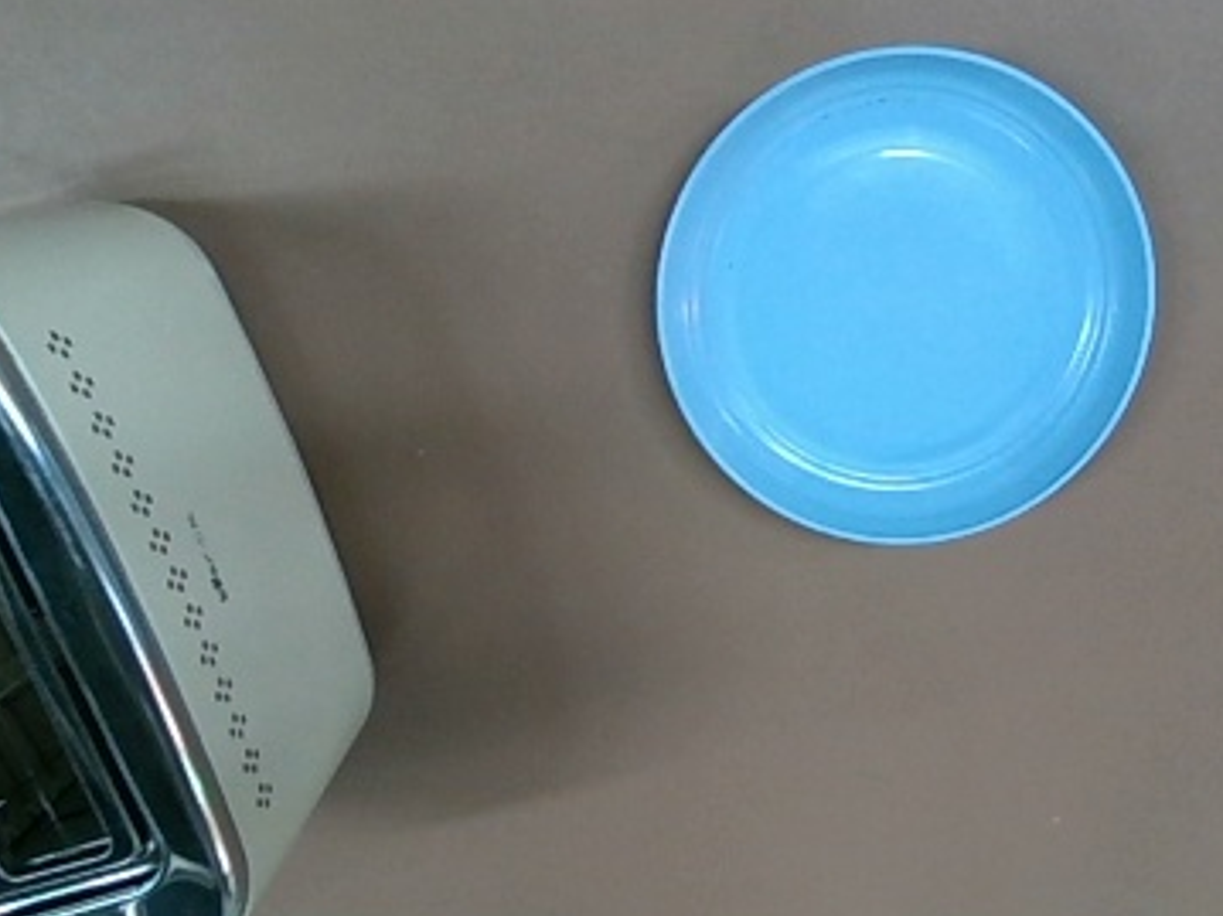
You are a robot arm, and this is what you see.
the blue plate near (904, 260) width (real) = 19.8cm
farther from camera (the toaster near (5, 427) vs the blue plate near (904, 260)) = The blue plate
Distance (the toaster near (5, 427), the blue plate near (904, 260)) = 32.4cm
